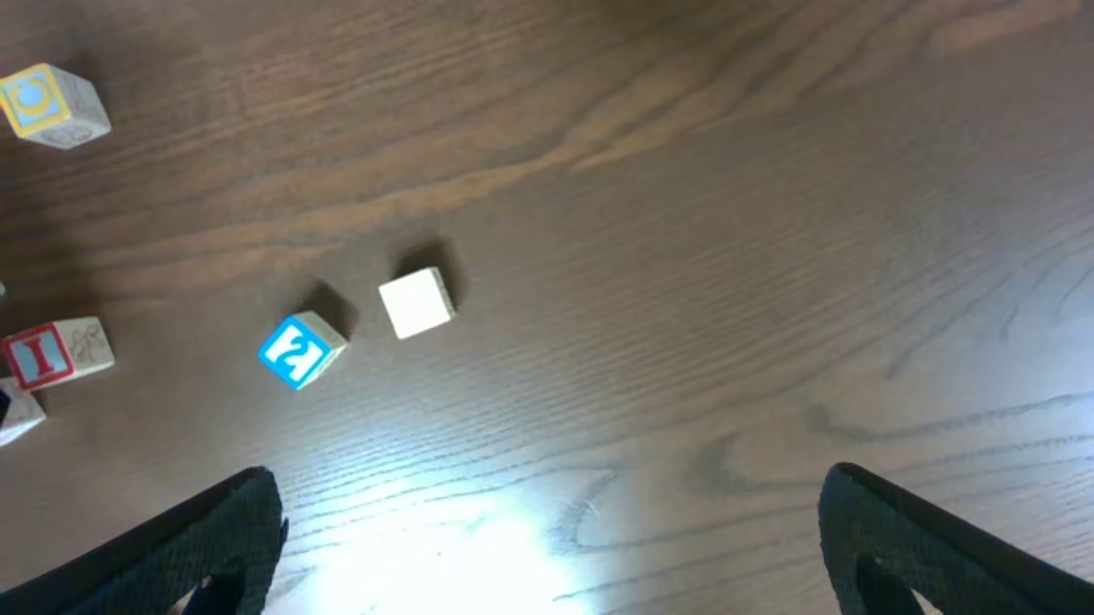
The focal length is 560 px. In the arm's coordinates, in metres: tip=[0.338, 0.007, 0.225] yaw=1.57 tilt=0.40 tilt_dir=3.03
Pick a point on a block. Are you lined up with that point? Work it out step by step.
Block: pixel (52, 103)
Going straight down, the gripper lands at: (524, 351)
Gap right in the image ≈ -0.241 m
Gap up in the image ≈ 0.131 m
Image right, in the arm's axes = (cos(yaw), sin(yaw)) = (cos(1.57), sin(1.57)) = (0.001, 1.000)
Image up, in the arm's axes = (-sin(yaw), cos(yaw)) = (-1.000, 0.001)
Move = gap right × image right + gap up × image up = -0.241 × (0.001, 1.000) + 0.131 × (-1.000, 0.001) = (-0.131, -0.241) m
Goal = tip + move = (0.338, 0.007) + (-0.131, -0.241) = (0.207, -0.234) m
Length of the move = √((-0.131)² + (-0.241)²) = 0.274 m
Lined up (within 0.02 m)? 0.274 ≥ 0.02, so no
